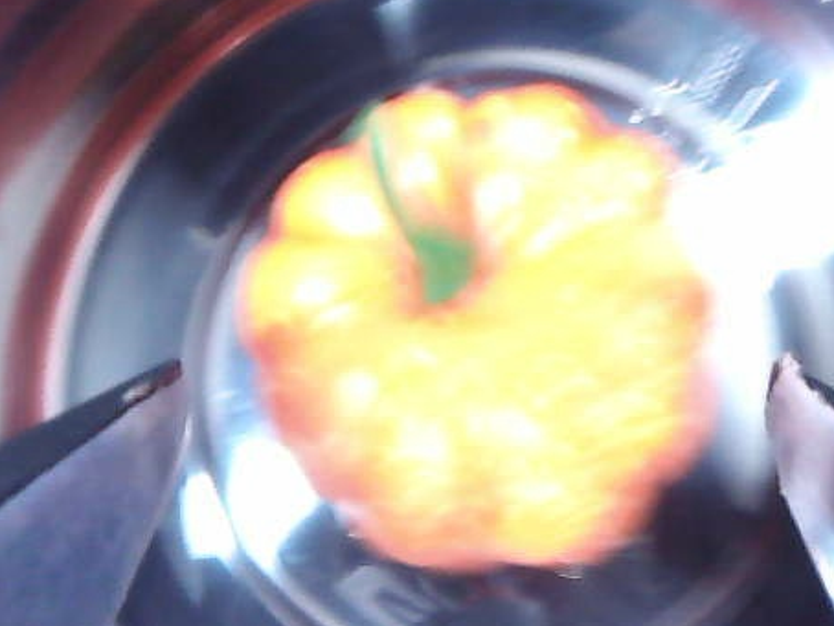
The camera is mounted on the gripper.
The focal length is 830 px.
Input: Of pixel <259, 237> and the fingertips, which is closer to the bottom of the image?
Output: The fingertips
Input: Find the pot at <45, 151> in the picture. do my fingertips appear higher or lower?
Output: Lower
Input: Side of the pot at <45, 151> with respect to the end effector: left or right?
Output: Left
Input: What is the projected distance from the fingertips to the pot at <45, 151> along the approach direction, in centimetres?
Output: Around 4.4cm
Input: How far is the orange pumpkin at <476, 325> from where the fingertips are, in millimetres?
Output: Around 16mm
